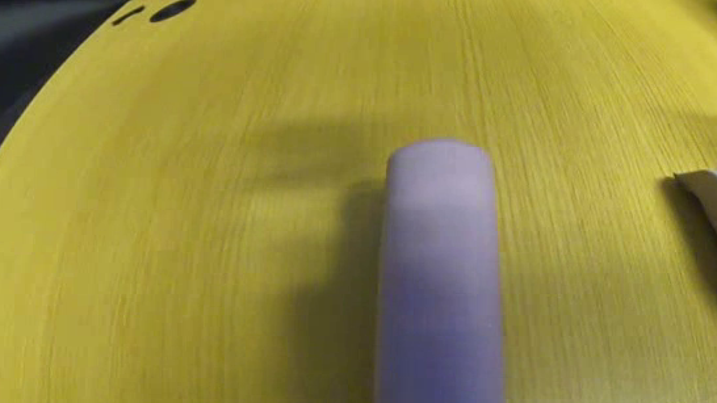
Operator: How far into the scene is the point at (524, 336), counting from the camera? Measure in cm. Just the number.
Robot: 15.6
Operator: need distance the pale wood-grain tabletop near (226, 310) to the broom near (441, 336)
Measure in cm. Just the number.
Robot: 11.7
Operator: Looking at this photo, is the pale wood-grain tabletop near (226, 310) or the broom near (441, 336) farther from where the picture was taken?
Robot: pale wood-grain tabletop
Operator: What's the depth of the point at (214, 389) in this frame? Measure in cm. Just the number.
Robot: 16.5
